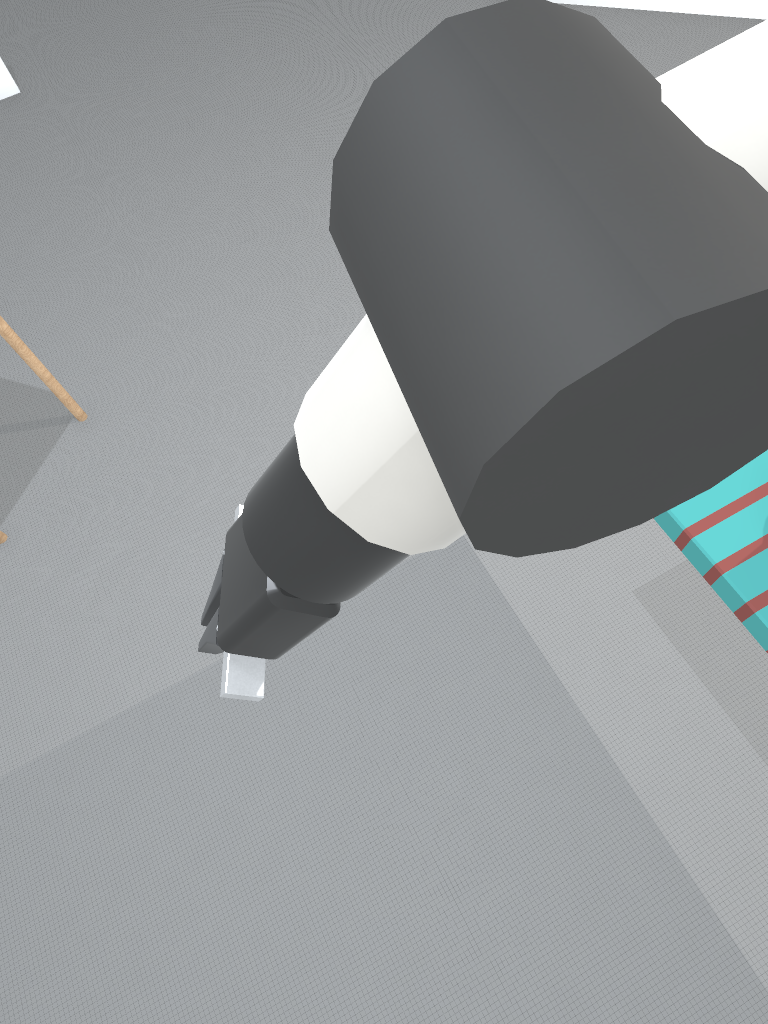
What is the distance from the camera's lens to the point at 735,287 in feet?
0.301

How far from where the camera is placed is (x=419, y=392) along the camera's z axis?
128 millimetres

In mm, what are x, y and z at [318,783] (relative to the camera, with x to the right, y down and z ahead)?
(-130, 537, 1262)

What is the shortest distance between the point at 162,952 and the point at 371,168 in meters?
1.403

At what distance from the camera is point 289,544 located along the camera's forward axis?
19.5 cm

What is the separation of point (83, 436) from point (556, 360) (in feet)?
5.977

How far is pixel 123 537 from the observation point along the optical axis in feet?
5.107

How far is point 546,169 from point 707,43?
112.40 inches

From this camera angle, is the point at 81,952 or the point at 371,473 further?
the point at 81,952

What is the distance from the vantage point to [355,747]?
1.286 metres

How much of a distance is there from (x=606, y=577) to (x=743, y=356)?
53.85 inches

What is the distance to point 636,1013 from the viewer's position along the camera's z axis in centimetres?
105.5

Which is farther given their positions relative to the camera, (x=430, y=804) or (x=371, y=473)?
(x=430, y=804)

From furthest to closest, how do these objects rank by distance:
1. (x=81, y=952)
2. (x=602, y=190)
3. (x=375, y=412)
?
(x=81, y=952) > (x=375, y=412) > (x=602, y=190)

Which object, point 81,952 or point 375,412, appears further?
point 81,952

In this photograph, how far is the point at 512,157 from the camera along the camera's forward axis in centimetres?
11.2

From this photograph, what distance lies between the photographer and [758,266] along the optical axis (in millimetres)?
93

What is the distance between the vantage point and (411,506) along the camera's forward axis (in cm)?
16.1

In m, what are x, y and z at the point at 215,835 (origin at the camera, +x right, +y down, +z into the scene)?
(-0.327, 0.628, 1.237)

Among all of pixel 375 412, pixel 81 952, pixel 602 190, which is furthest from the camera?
pixel 81 952

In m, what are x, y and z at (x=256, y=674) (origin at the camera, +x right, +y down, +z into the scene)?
(-0.050, 0.064, 0.251)

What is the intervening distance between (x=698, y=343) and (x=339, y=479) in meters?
0.092
